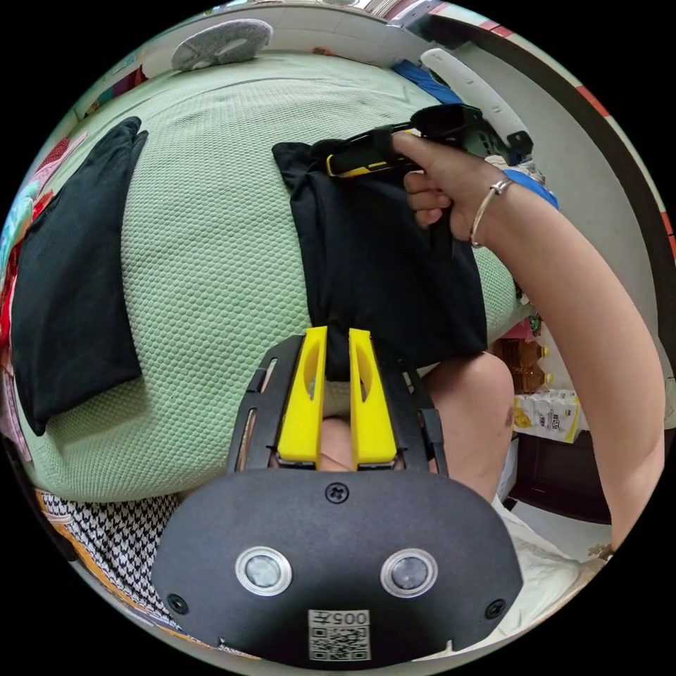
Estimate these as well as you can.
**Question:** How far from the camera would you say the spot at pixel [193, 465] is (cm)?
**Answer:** Maybe 14.6 centimetres.

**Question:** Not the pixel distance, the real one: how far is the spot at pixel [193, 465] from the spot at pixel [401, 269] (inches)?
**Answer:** Roughly 12.0 inches.

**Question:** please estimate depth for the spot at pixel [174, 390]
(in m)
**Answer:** Roughly 0.141 metres from the viewpoint.

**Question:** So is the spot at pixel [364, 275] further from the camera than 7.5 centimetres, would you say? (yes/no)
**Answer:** yes

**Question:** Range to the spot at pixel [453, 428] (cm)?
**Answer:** About 20.0 centimetres from the camera.

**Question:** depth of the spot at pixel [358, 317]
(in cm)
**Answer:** 18.7 centimetres or so.

